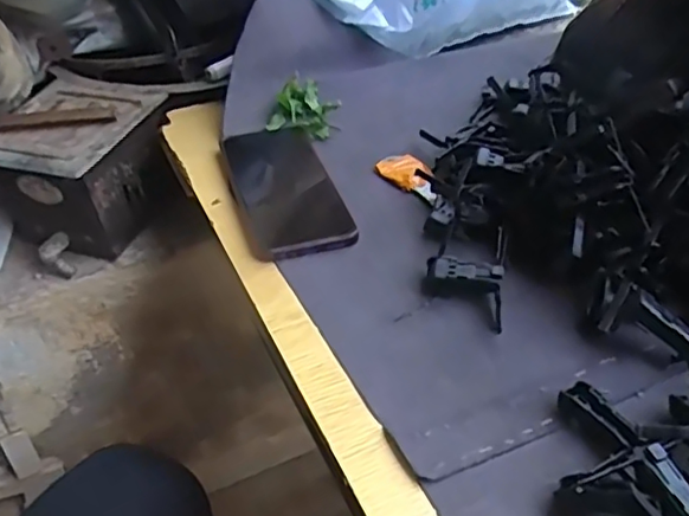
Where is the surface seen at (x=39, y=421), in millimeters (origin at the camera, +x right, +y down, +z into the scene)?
(-313, 169, 704)

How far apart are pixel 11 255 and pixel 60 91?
0.164 m

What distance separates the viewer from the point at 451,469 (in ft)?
1.188

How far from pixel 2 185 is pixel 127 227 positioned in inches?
5.70

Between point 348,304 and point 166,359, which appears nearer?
point 348,304

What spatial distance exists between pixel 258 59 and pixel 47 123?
0.648ft

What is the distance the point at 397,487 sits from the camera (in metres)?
0.359

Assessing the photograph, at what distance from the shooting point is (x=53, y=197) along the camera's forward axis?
2.029ft

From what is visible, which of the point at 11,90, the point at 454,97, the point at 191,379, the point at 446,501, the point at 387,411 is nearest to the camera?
the point at 446,501

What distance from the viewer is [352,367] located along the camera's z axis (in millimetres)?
422

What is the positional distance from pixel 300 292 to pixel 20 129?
0.324m

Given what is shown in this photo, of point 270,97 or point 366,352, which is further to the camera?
point 270,97

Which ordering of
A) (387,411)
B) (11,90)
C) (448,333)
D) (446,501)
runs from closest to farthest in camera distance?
(446,501) → (387,411) → (448,333) → (11,90)

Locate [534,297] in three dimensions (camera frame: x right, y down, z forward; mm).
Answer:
(128, 27, 463)

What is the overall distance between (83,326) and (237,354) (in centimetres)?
17.1

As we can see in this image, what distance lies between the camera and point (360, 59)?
0.789 m

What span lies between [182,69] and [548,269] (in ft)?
1.341

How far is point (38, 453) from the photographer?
726mm

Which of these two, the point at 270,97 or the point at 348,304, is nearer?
the point at 348,304

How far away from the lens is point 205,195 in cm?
56.2

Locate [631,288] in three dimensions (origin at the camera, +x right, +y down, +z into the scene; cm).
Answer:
(17.5, 1.8, 41.9)

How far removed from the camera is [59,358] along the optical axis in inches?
26.54

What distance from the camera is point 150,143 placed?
644 mm
